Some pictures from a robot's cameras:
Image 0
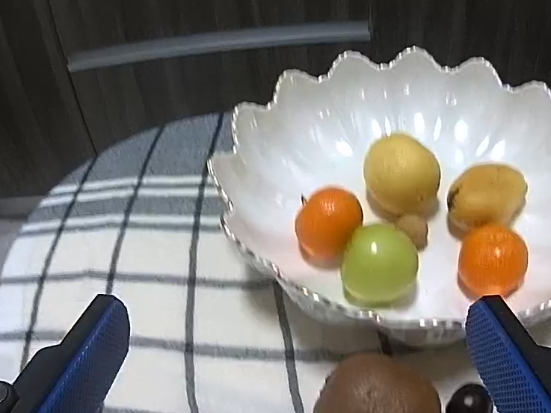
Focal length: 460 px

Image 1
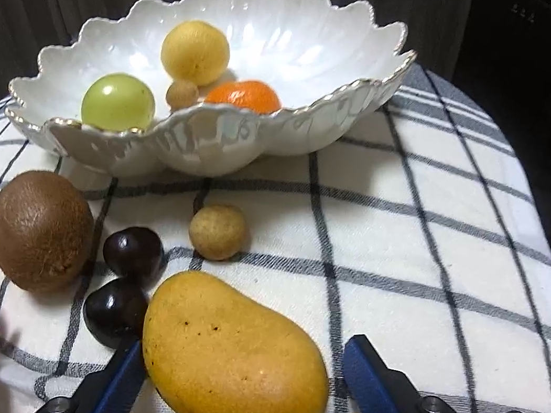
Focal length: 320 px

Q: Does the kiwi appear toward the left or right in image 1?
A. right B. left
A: B.
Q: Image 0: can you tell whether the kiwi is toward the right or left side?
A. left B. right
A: B.
